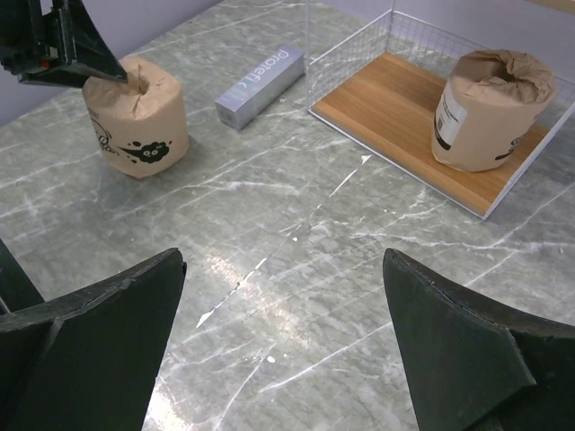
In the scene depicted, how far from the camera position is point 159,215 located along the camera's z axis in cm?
46.9

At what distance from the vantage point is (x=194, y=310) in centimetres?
39.7

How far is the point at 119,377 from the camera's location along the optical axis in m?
0.10

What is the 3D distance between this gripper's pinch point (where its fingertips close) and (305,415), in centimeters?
25.6

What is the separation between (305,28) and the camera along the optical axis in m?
0.67

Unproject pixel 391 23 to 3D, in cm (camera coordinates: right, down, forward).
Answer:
(16.0, -31.2, 57.6)

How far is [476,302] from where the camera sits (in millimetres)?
88

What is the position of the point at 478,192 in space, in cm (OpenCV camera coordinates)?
(23.2, -2.7, 44.3)

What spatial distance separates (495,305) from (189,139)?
1.699 feet

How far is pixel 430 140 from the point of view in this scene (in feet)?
1.63

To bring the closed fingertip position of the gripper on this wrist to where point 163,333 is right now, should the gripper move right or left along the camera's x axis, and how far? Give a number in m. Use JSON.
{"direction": "left", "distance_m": 0.042}

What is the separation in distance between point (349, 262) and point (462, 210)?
0.16m

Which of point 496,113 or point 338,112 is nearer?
point 496,113

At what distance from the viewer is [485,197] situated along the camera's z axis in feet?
1.44

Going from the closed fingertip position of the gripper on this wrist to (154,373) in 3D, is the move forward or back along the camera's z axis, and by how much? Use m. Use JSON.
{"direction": "back", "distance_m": 0.028}

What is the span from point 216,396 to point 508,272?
34.6 centimetres

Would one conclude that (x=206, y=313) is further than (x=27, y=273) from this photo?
No

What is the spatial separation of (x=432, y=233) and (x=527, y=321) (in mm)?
377

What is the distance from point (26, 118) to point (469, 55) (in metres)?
0.68

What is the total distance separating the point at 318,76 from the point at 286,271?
0.36 metres

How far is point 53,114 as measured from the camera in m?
0.59

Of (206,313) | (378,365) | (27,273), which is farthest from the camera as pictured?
(27,273)

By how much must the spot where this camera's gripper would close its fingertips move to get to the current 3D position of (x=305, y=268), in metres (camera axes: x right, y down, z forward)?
(0.018, 0.046, 0.268)

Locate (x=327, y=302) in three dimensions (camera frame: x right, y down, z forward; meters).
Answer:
(0.037, 0.098, 0.393)

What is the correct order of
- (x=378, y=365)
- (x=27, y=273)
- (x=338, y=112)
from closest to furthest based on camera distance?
1. (x=378, y=365)
2. (x=27, y=273)
3. (x=338, y=112)

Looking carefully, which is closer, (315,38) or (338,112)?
(338,112)

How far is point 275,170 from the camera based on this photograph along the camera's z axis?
498mm
